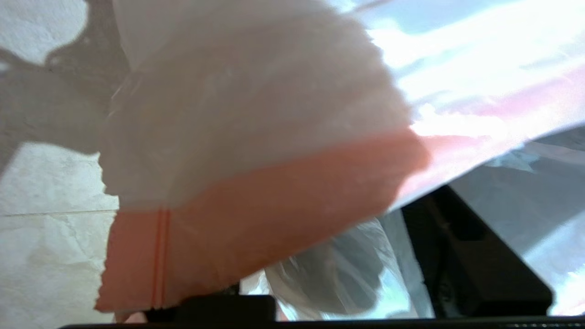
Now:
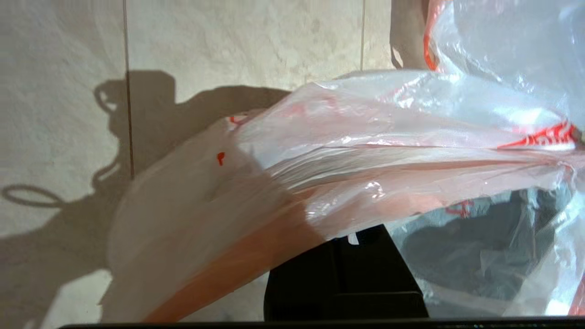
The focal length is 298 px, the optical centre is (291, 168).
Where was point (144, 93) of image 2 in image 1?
out of view
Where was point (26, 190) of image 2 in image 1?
out of view
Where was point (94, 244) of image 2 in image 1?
[85, 74]
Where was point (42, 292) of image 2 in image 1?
[25, 122]
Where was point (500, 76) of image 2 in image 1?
out of view
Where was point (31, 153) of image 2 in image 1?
out of view
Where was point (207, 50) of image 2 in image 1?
out of view
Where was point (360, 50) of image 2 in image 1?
out of view
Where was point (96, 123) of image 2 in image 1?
out of view
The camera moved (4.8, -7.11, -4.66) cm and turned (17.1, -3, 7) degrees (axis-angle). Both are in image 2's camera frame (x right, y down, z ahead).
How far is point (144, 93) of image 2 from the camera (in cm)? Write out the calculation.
Match in image 1: out of view, so can't triangulate
Depth ≈ 35.5 cm
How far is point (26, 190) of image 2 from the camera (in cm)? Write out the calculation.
Match in image 1: out of view, so can't triangulate
Depth ≈ 33.9 cm
